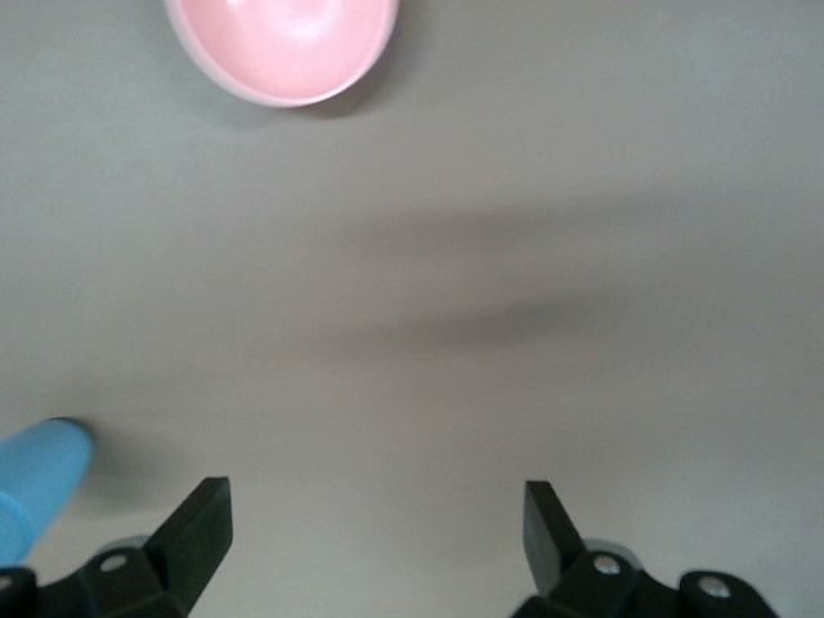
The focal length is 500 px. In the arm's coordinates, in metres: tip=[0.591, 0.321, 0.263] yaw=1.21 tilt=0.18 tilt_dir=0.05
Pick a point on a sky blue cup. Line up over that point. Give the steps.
Sky blue cup: pixel (46, 457)
Where the gripper would land: (376, 296)
Error right in the picture ≈ -0.259 m
Error up in the picture ≈ -0.106 m
Picture right, in the arm's axes = (cos(yaw), sin(yaw)) = (cos(1.21), sin(1.21)) = (0.353, 0.936)
Picture up, in the arm's axes = (-sin(yaw), cos(yaw)) = (-0.936, 0.353)
Move = error right × picture right + error up × picture up = -0.259 × (0.353, 0.936) + (-0.106) × (-0.936, 0.353) = (0.008, -0.280) m
New position = tip + move = (0.591, 0.321) + (0.008, -0.280) = (0.599, 0.041) m
Length of the move = √(0.008² + (-0.280)²) = 0.280 m
Lined up already (within 0.02 m)? 0.280 ≥ 0.02, so no
